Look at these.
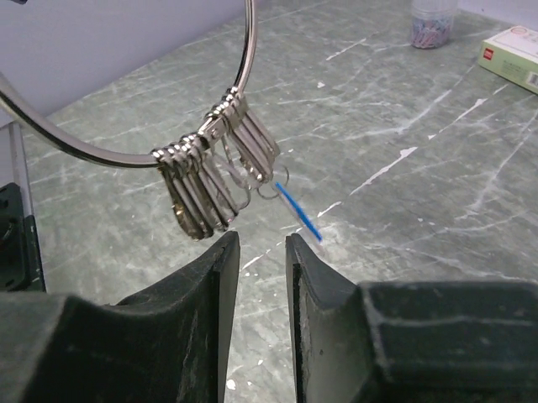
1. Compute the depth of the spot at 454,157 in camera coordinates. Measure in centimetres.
35.6
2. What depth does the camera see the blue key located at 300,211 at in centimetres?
35.3
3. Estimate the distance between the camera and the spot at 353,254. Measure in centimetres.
31.3
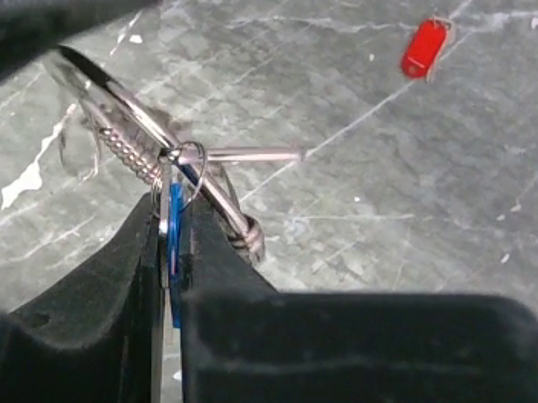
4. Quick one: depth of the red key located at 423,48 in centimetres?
46.3
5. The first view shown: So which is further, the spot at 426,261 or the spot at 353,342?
spot at 426,261
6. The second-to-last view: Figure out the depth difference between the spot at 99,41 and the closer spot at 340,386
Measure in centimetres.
54.9
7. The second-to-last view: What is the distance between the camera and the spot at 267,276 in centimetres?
31.9
